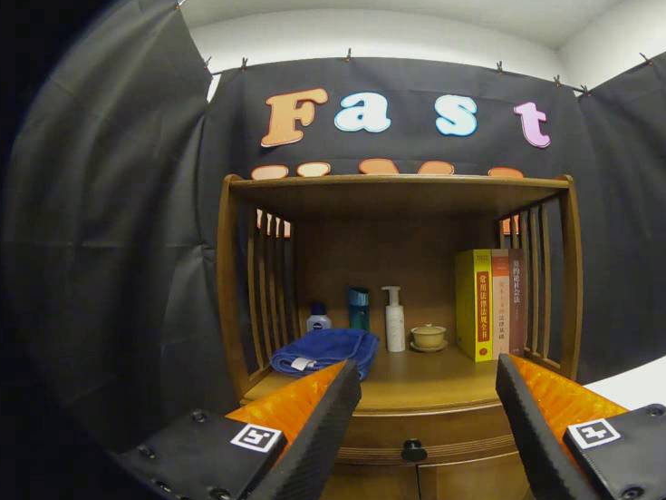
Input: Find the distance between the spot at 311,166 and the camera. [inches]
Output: Estimated at 47.1 inches.
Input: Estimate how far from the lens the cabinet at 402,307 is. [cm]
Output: I'd say 72.1 centimeters.
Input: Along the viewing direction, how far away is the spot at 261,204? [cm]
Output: The camera is 59.8 centimeters from the spot at 261,204.
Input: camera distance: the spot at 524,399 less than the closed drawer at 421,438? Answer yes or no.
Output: yes
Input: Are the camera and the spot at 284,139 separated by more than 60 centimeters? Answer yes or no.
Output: yes
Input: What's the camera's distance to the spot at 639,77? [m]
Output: About 0.688 meters from the camera.
